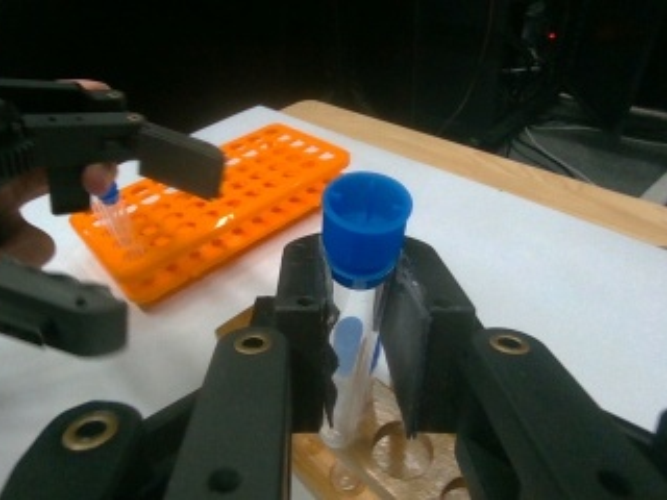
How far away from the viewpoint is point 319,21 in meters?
1.593

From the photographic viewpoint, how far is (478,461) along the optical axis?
0.071 metres

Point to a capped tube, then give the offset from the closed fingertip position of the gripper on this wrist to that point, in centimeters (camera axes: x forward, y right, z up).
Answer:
(359,303), offset (-2.9, 0.2, -0.3)

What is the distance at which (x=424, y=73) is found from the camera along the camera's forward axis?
5.208ft

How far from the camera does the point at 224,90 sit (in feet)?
4.341

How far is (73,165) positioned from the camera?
18.4 centimetres

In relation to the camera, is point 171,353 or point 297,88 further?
point 297,88

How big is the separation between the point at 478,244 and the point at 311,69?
1.471 m

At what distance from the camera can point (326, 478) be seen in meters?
0.233

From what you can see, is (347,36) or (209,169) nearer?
(209,169)

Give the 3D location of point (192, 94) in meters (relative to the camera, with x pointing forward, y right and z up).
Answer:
(1.234, -0.391, 0.431)

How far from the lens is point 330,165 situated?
427mm

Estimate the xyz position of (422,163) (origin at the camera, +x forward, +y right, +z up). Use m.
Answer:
(0.511, 0.098, 0.096)

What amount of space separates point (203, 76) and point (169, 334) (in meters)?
1.087

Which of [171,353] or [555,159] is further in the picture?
[555,159]

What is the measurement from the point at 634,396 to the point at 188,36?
1228 millimetres

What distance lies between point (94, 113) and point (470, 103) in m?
1.596

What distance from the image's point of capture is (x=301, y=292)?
0.076m
